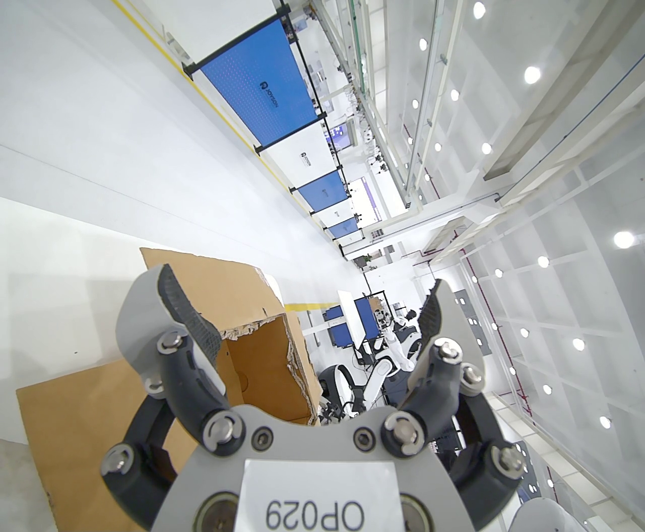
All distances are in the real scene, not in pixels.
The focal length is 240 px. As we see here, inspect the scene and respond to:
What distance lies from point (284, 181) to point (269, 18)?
2.643 m

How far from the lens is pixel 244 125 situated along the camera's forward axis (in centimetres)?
340.9

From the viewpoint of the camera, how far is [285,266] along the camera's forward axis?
3153 millimetres

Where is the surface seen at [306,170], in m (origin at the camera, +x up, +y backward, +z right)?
(1.942, -4.601, -0.128)

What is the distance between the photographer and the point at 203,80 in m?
2.592

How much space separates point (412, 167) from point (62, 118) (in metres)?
7.253

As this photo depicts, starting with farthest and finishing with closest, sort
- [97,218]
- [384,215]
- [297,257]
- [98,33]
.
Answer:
[384,215], [297,257], [98,33], [97,218]

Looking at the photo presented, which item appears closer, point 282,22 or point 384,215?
point 282,22

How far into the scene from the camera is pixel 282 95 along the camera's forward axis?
2.987m

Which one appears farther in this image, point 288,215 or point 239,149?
point 288,215

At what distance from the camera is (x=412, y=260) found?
7604 millimetres

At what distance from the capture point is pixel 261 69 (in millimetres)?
2610

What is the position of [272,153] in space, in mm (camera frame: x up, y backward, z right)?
(1972, -3975, -681)

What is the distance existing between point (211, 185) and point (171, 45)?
153.3 cm

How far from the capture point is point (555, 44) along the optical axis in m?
2.586

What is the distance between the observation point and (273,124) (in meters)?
3.351

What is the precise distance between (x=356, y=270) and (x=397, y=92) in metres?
5.110

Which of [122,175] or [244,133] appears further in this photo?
[244,133]

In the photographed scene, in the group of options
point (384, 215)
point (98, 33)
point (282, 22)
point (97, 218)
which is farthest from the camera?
point (384, 215)

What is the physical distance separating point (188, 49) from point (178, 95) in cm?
58.0

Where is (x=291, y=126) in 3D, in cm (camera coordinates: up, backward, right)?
(213.1, -348.8, -32.0)

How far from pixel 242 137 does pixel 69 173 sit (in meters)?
2.842

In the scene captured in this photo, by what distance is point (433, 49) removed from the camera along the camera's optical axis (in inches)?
171.06
